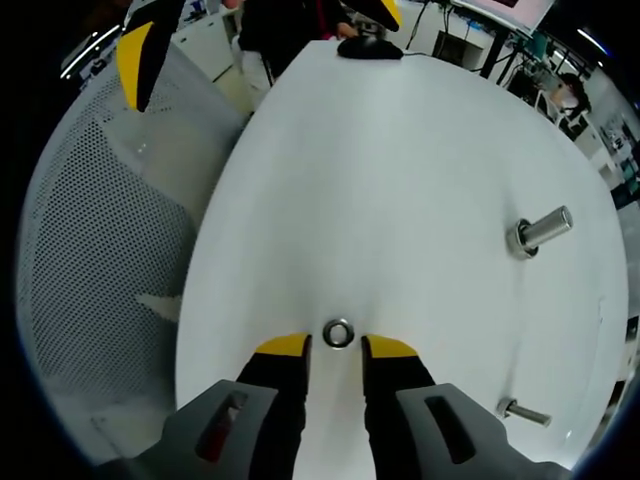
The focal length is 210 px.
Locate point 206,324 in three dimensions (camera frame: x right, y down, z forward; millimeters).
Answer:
(-84, 56, 124)

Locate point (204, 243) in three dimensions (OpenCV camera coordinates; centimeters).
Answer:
(-9.3, -0.1, 14.2)

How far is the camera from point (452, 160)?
0.529 ft

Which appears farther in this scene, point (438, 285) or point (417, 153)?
point (417, 153)

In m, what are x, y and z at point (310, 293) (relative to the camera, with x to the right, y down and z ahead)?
(-0.010, 0.030, 0.130)

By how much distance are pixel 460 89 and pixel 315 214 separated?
30.9 cm

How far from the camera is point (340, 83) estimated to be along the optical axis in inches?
7.89

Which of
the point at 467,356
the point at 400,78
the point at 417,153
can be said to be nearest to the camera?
the point at 467,356

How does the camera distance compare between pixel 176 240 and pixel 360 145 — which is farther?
pixel 360 145

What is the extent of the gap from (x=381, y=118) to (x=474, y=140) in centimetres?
11.0

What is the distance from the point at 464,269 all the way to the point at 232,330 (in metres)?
0.17

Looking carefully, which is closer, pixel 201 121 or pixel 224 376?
pixel 224 376

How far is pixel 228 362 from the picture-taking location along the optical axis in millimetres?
116

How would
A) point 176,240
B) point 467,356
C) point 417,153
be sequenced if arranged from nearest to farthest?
point 467,356 < point 176,240 < point 417,153

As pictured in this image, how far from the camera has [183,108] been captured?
0.408ft

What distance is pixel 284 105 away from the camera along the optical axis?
188 millimetres

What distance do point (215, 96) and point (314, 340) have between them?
0.760 ft

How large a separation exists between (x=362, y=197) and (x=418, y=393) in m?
0.13

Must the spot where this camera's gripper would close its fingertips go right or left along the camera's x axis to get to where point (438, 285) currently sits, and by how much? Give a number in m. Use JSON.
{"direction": "right", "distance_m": 0.071}

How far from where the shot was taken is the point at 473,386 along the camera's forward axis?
0.10 meters

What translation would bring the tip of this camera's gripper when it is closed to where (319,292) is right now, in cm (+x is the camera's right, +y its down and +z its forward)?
(-0.9, -3.2, 0.4)

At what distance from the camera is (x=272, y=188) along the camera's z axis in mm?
154

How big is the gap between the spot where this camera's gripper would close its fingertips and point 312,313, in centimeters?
2.3

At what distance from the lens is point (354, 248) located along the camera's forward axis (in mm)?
138

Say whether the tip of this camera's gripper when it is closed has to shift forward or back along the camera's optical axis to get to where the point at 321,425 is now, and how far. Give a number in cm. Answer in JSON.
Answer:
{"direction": "back", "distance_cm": 2.4}

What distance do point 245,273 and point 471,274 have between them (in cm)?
16.1

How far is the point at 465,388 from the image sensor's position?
10.3cm
